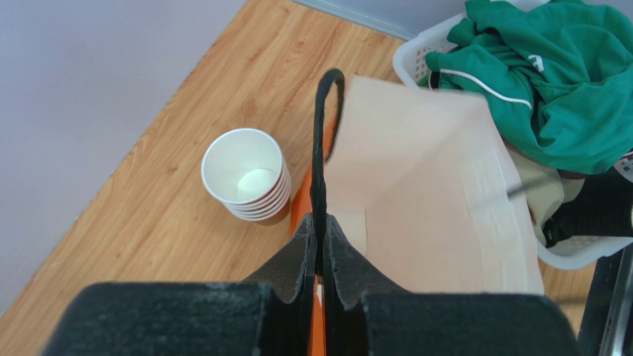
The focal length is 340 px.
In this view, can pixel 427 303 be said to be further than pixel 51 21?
No

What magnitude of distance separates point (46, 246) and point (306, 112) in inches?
17.45

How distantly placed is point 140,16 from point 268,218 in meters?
0.339

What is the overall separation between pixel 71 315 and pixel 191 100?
1.997ft

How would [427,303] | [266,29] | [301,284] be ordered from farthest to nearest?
[266,29] > [301,284] > [427,303]

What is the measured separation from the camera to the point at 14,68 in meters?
0.368

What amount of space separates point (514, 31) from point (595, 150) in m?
0.159

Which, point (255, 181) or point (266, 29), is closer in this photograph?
point (255, 181)

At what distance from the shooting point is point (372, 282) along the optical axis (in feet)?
0.255

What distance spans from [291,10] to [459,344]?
70.9 centimetres

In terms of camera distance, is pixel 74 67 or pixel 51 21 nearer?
pixel 51 21

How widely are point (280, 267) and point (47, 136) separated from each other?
486 millimetres

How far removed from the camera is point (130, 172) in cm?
54.6

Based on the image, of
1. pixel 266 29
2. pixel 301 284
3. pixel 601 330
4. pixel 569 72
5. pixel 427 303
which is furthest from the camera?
pixel 266 29

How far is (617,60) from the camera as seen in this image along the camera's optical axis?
31.1 cm

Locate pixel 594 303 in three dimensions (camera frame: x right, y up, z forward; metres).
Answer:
(0.364, -0.164, 0.426)

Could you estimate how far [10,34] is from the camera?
0.353m

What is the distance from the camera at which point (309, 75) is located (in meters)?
0.590

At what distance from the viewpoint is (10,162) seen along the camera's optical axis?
0.404 m

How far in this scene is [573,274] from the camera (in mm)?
439

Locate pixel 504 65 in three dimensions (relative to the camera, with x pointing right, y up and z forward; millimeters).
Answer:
(216, 129, 379)

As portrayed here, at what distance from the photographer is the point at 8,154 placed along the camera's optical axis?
1.305ft

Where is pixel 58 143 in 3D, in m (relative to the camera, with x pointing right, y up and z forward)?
(-0.343, 0.046, 0.446)
